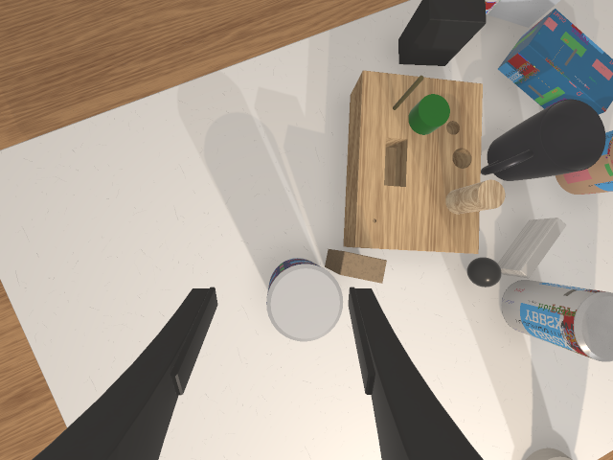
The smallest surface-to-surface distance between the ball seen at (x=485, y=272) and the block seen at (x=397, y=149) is 25mm.
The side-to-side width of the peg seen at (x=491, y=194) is 29mm.
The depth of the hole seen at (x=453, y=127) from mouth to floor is 16mm.
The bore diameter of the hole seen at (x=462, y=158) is 25mm.
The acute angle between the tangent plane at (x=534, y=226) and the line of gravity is 0 deg.
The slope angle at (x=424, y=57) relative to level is 90 deg.
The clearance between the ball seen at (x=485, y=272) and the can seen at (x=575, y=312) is 32mm.
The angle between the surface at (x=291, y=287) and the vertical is 90 deg.
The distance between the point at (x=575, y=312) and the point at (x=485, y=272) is 92mm.
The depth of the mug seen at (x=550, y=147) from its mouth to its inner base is 89mm.
